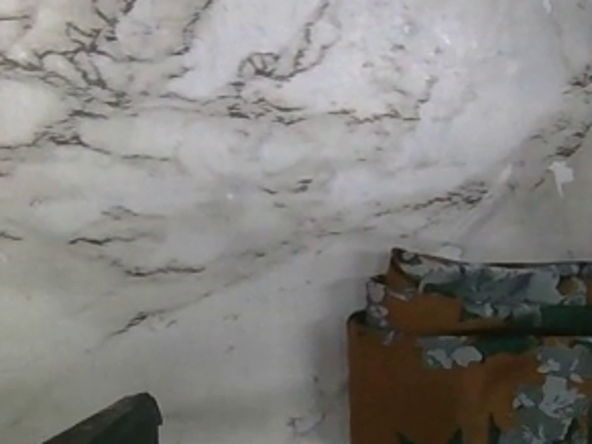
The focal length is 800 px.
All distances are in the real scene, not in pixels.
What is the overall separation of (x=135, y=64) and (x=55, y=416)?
0.08m

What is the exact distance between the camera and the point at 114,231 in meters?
0.19

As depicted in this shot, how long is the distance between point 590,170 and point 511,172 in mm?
25

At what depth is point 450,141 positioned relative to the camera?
0.673 feet

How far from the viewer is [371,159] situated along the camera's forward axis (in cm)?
20.1

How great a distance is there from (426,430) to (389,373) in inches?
0.61

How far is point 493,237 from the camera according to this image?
0.689 feet

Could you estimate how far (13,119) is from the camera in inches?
7.20

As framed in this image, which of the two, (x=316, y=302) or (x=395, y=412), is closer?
(x=395, y=412)

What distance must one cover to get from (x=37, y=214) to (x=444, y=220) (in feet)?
0.32

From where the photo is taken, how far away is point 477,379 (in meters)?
0.17

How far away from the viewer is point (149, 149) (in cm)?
19.0

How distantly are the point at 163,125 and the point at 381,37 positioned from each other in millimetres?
56

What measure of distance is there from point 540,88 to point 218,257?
0.10 metres

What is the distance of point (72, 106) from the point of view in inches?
7.30

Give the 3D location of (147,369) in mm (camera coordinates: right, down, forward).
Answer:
(-35, 35, 193)

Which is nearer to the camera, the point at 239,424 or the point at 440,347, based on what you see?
the point at 440,347

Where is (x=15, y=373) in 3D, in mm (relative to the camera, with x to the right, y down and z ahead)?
(-63, 35, 187)

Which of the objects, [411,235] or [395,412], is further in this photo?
[411,235]

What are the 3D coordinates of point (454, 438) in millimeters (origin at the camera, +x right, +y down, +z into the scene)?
(36, 49, 176)

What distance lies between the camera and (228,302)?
19.6 cm
